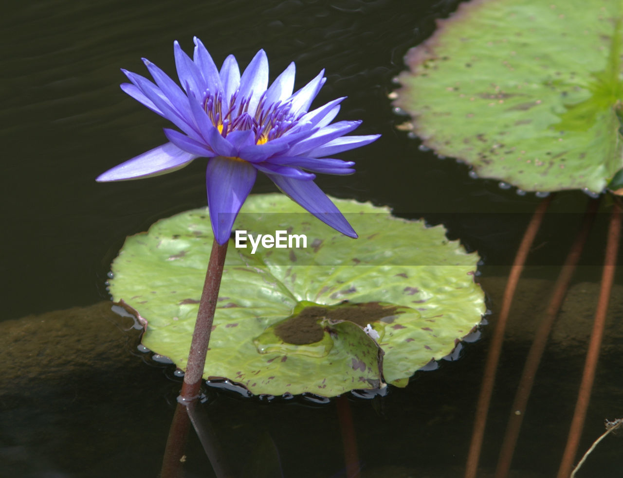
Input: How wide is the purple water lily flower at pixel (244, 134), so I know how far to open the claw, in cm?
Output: About 13.2 centimetres, judging by the image.
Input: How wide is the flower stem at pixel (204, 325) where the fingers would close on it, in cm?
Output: Close to 0.9 centimetres.
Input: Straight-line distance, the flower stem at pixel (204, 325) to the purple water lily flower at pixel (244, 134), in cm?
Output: ~12.0 centimetres
